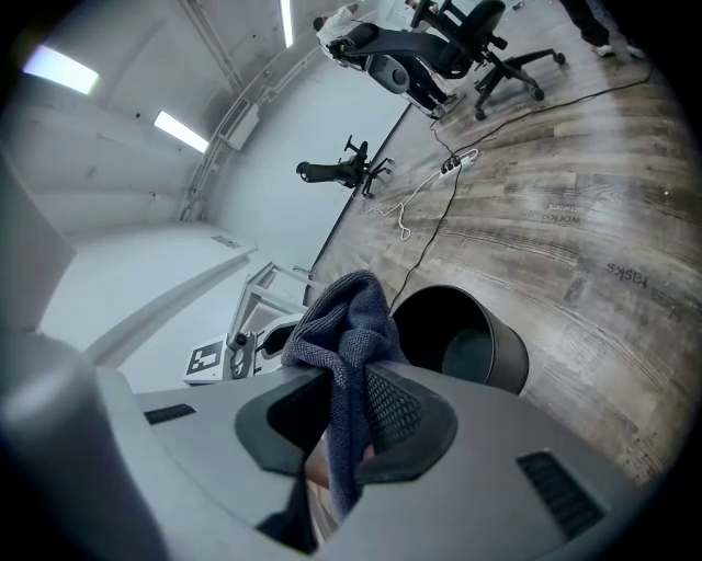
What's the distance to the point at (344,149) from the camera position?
1.76 m
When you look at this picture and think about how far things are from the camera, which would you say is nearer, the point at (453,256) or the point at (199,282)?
the point at (453,256)
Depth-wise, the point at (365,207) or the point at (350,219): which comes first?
the point at (365,207)
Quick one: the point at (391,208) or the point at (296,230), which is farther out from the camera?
the point at (296,230)
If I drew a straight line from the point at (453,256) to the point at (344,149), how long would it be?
1.99 m
